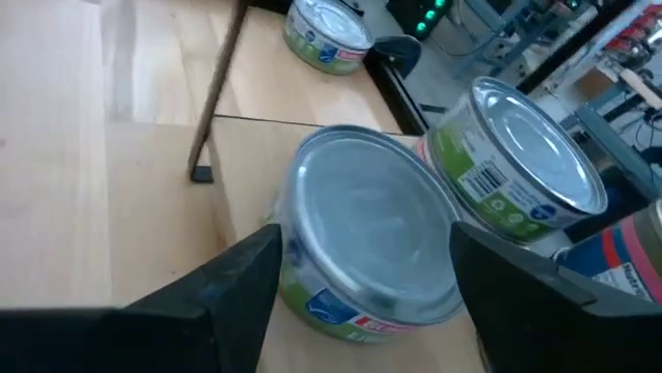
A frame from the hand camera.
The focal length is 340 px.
Q: Euclidean distance, fingertips → the silver-lid tin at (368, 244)?
A: 11 mm
Q: Operator check: the silver-lid tins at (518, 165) left or right of TCP?
A: Right
Q: Along the approach direction, how far must the gripper still advance to reach the silver-lid tins?
A: 40 mm
